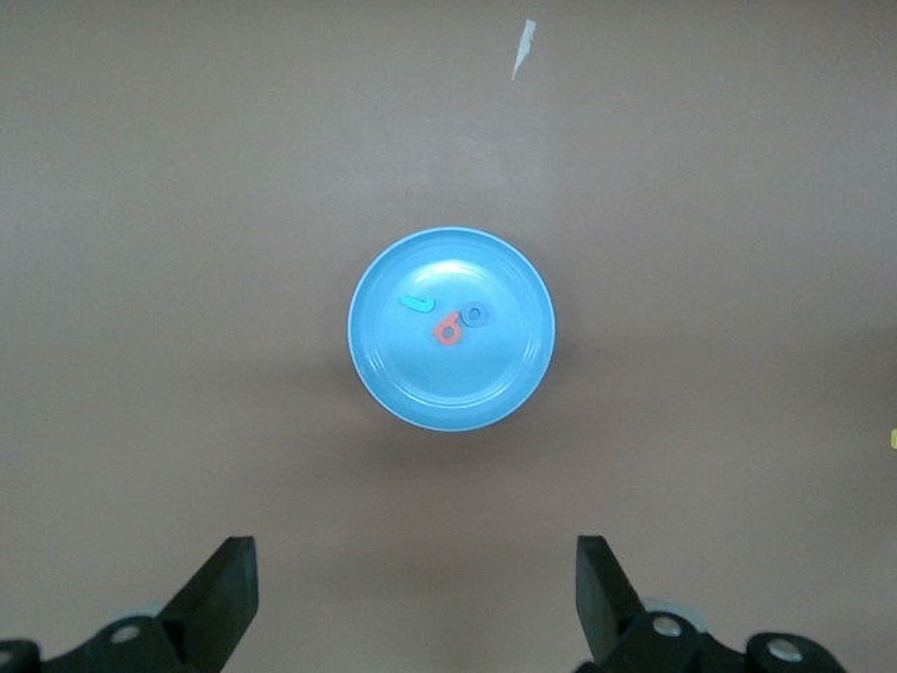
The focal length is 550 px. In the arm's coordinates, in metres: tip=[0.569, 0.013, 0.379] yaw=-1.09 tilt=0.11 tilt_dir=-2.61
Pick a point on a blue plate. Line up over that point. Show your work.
Blue plate: at (450, 311)
Going straight down, the gripper lands at: (440, 332)
Gap right in the image ≈ 0.010 m
Gap up in the image ≈ 0.020 m
Image right, in the arm's axes = (cos(yaw), sin(yaw)) = (cos(-1.09), sin(-1.09)) = (0.462, -0.887)
Image up, in the arm's axes = (-sin(yaw), cos(yaw)) = (0.887, 0.462)
Move = gap right * image right + gap up * image up = 0.010 * (0.462, -0.887) + 0.020 * (0.887, 0.462) = (0.022, 0.000) m
Goal = tip + move = (0.569, 0.013) + (0.022, 0.000) = (0.591, 0.013) m
Length of the move = sqrt(0.022^2 + 0.000^2) = 0.022 m
Lined up already (within 0.02 m)? 0.022 >= 0.02, so no
